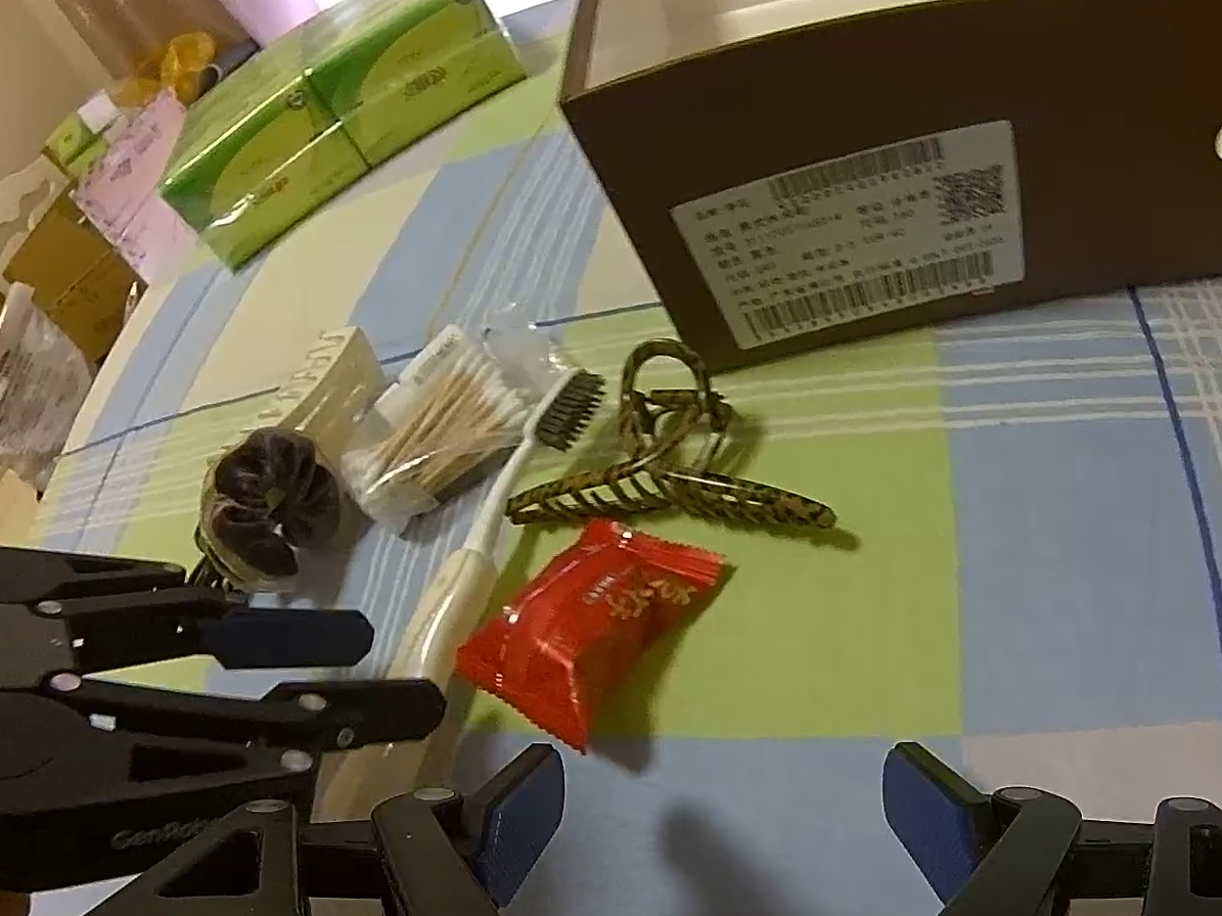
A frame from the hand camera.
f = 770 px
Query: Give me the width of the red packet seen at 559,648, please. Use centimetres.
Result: My estimate is 4 cm.
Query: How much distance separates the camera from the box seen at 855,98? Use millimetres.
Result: 166 mm.
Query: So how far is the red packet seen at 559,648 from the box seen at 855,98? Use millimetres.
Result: 160 mm or so.
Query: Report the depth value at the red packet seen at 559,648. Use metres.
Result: Looks like 0.19 m.
